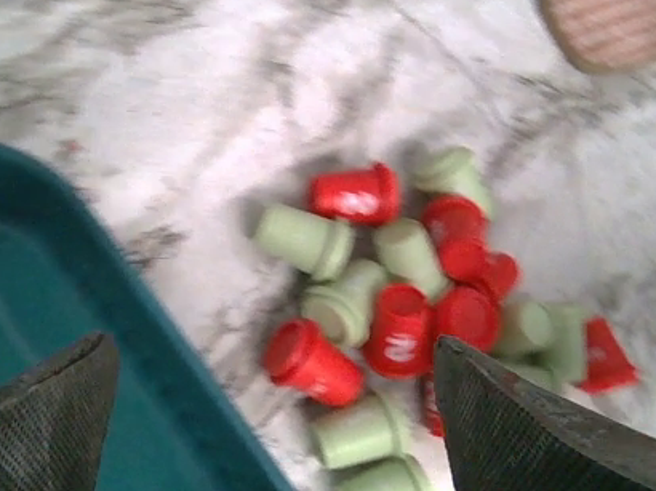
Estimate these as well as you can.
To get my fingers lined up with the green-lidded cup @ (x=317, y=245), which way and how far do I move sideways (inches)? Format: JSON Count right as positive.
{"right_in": 1.0}
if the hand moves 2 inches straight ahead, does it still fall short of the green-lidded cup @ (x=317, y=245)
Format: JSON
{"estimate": true}
